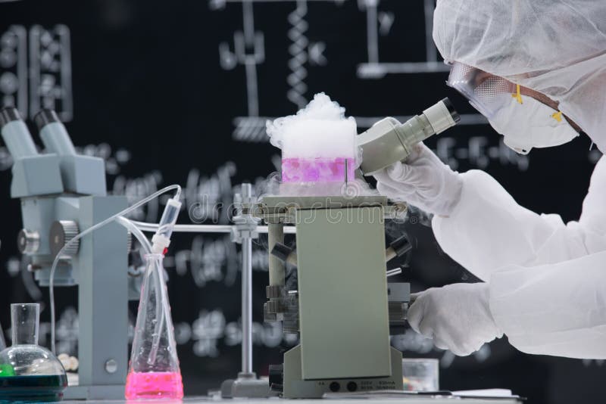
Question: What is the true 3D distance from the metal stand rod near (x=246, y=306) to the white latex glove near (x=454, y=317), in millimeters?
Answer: 412 millimeters

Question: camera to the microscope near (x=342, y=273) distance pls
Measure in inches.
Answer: 58.0 inches

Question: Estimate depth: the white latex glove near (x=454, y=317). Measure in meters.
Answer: 1.621 meters

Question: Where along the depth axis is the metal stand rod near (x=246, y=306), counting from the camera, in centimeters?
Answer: 190.7 centimeters

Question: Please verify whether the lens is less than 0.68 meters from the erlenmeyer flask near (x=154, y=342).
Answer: no

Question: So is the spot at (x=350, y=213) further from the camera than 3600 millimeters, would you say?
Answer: no

